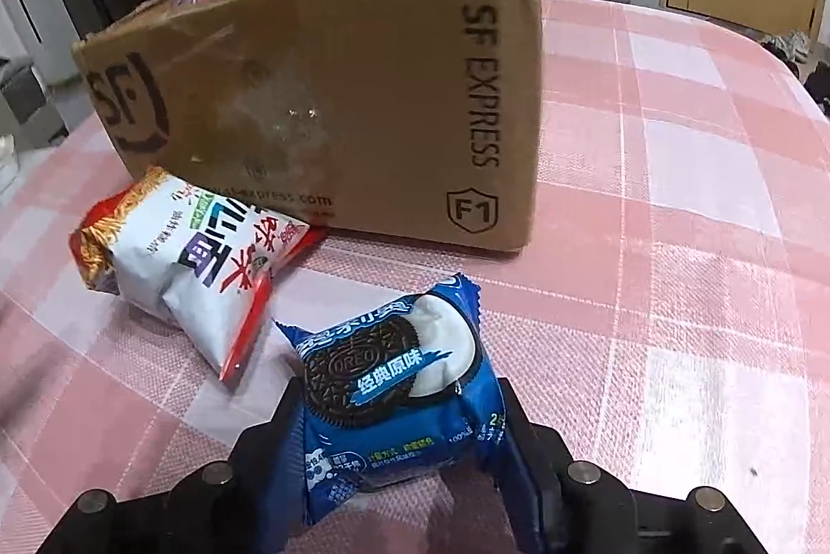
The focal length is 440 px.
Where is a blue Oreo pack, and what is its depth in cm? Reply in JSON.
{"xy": [399, 386], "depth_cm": 10.9}
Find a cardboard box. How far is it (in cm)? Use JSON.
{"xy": [368, 98], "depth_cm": 13.6}
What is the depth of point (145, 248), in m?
0.136
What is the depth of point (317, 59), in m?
0.128
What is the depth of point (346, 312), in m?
0.177
